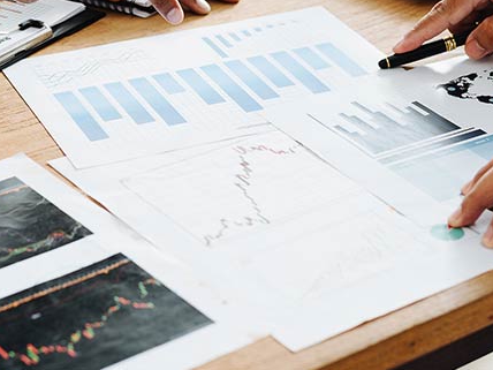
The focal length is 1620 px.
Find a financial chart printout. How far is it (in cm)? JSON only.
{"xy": [186, 84], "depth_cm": 118.3}
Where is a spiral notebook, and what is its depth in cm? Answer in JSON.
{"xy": [97, 1], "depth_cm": 131.7}
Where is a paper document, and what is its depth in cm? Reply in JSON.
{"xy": [290, 233], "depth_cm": 100.6}
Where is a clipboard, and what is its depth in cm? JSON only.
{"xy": [8, 61], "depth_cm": 121.9}
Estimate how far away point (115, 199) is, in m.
1.040
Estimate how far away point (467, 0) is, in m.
1.219
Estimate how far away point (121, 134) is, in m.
1.118
